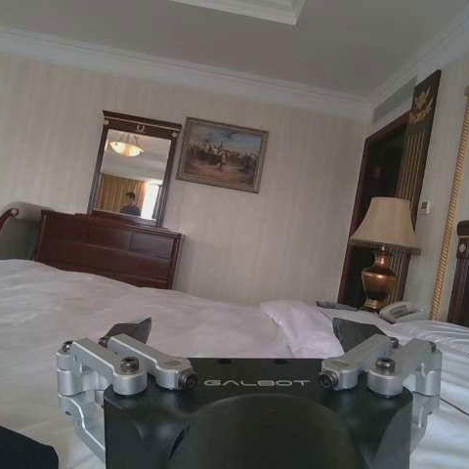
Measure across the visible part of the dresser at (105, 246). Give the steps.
Actual span ≈ 115.2 cm
Endpoints: (41, 232), (177, 262)
Apparent span = √((177 − 41)² + (262 − 232)²) = 139 px
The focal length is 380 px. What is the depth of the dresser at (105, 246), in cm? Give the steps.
Distance from the camera = focal length × actual span ÷ apparent span = 380 × 115.2 ÷ 139 = 314.9 cm
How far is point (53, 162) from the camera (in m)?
3.61
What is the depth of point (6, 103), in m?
3.60
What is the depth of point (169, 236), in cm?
319.3
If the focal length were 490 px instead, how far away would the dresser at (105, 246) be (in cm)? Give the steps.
Distance from the camera = focal length × actual span ÷ apparent span = 490 × 115.2 ÷ 139 = 406.1 cm
